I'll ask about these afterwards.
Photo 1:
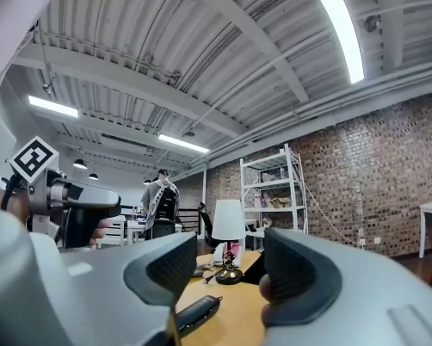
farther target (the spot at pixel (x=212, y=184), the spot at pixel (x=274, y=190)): the spot at pixel (x=212, y=184)
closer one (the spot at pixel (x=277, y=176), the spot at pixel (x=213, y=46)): the spot at pixel (x=213, y=46)
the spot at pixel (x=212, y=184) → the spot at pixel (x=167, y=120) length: 7.9 feet
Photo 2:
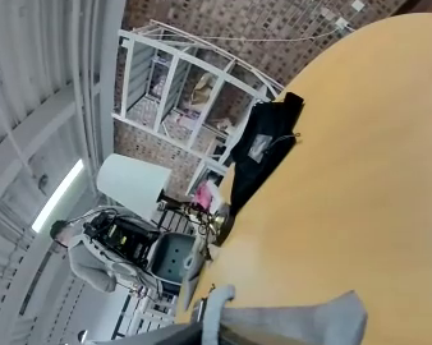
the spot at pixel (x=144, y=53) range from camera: 6.2 feet
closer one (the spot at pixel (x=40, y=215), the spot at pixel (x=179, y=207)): the spot at pixel (x=179, y=207)
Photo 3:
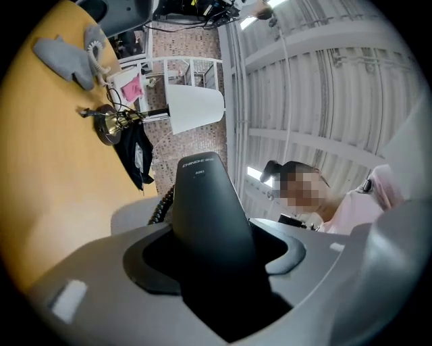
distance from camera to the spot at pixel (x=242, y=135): 7.8 feet
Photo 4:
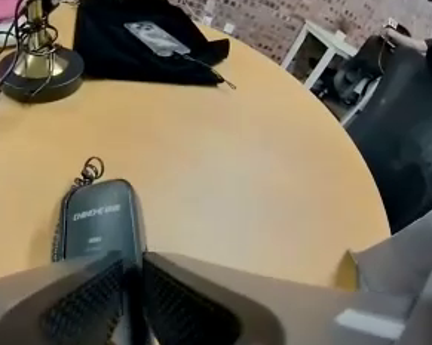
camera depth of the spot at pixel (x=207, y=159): 1.0 feet
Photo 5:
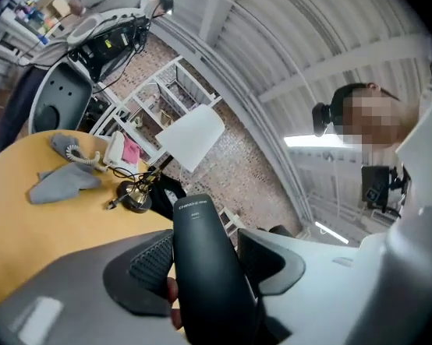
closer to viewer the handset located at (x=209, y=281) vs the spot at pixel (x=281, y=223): the handset located at (x=209, y=281)
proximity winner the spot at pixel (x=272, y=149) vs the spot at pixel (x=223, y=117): the spot at pixel (x=223, y=117)
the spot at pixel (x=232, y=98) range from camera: 7.6 feet
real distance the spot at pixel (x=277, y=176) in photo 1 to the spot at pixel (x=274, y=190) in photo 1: 1.0 feet
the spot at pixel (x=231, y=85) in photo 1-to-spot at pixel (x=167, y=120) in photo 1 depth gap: 3.2 feet
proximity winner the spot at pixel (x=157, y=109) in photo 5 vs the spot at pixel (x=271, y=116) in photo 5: the spot at pixel (x=157, y=109) in photo 5
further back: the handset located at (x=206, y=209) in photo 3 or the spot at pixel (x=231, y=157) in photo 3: the spot at pixel (x=231, y=157) in photo 3
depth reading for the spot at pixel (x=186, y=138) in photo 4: 1.0 feet
